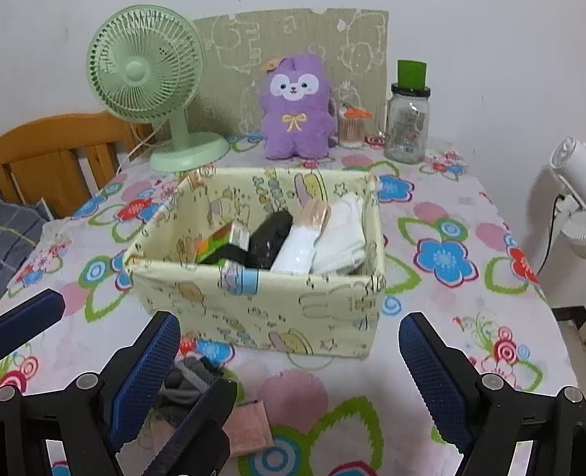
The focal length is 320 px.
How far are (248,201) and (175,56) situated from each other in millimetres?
285

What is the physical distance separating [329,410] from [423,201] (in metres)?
0.332

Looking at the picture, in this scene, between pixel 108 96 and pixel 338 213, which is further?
pixel 108 96

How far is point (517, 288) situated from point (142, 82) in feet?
1.948

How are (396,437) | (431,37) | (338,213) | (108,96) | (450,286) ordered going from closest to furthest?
1. (396,437)
2. (338,213)
3. (450,286)
4. (108,96)
5. (431,37)

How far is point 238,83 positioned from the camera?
62.3 cm

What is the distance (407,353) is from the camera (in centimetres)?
10.6

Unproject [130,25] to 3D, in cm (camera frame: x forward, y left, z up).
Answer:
(36.2, 25.3, 33.0)

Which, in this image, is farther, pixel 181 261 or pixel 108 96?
pixel 108 96

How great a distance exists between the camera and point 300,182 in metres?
0.317

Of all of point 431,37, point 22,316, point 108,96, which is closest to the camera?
point 22,316

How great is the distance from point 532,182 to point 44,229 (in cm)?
128.2

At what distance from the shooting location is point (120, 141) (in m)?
0.721

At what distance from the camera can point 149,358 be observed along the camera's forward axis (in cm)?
8.5

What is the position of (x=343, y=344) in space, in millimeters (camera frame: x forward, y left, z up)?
(236, -40, -83)

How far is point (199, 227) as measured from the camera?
33.5 centimetres

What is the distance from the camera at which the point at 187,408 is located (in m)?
0.188

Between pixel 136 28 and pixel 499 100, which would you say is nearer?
pixel 136 28

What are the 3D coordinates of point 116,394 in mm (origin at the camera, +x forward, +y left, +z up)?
(66, 46, -41)

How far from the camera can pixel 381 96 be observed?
0.602m

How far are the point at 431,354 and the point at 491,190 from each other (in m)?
0.774

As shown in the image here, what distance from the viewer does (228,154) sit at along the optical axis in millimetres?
608

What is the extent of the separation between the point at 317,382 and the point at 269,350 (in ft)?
0.167
